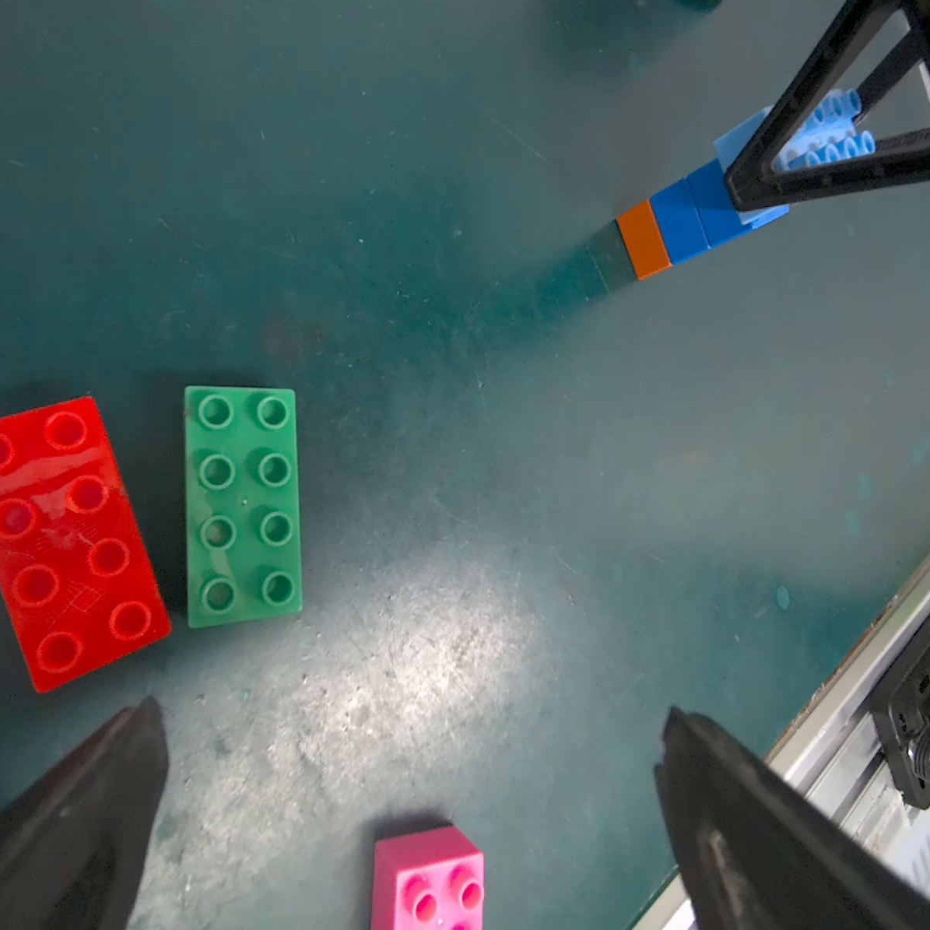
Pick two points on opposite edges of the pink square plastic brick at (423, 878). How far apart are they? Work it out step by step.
Real size: about 3.4 cm
Endpoints: (374, 878), (484, 878)
Apparent size = 484 - 374 = 110 px
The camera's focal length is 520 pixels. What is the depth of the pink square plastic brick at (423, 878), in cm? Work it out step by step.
Distance = focal length * real size / apparent size = 520 * 3.4 / 110 = 16.1 cm
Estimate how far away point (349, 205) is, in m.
0.195
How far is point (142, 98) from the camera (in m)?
0.168
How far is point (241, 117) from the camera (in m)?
0.181
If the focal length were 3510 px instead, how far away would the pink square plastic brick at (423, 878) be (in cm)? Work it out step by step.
Distance = focal length * real size / apparent size = 3510 * 3.4 / 110 = 108.5 cm
